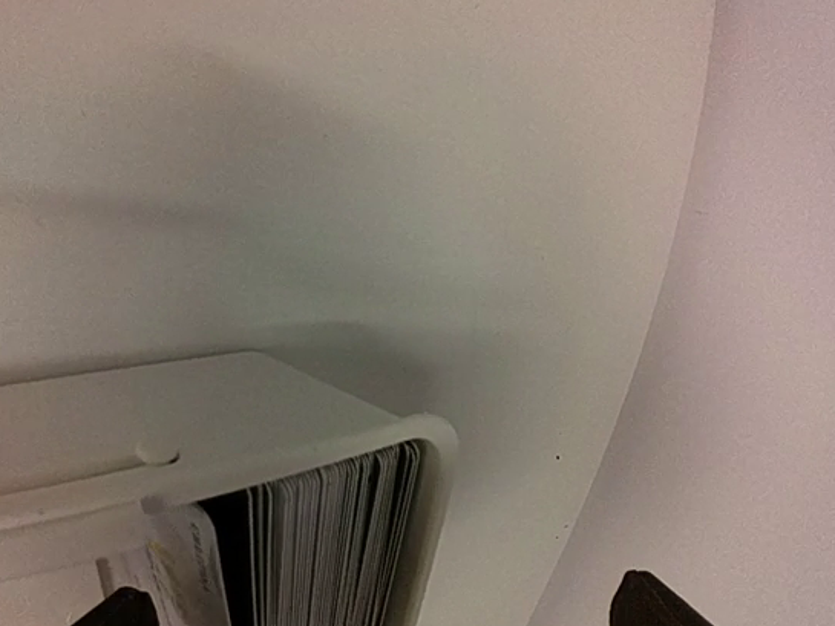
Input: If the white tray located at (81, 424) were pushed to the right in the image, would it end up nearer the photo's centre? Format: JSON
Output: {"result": "yes"}
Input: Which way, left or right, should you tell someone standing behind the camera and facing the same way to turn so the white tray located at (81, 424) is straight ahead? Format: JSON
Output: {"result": "left"}
